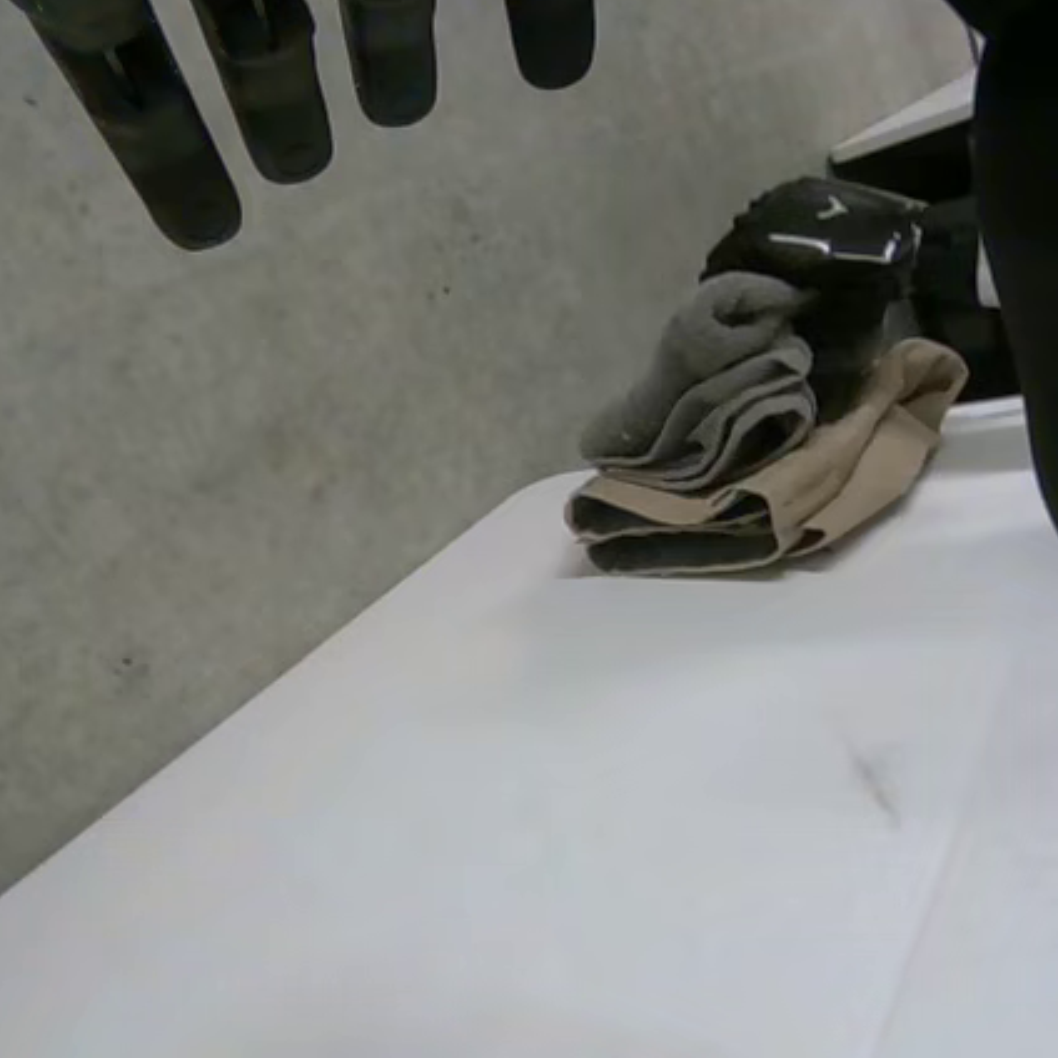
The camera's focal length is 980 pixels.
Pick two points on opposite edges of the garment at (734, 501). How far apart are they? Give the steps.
Real size: about 25.6 cm
Edges: (597, 563), (948, 407)
Size in the image = sqrt((948 - 597)^2 + (563 - 407)^2) = 384 px
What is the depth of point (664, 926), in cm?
35.7
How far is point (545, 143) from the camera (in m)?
1.095
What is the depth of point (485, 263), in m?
0.997
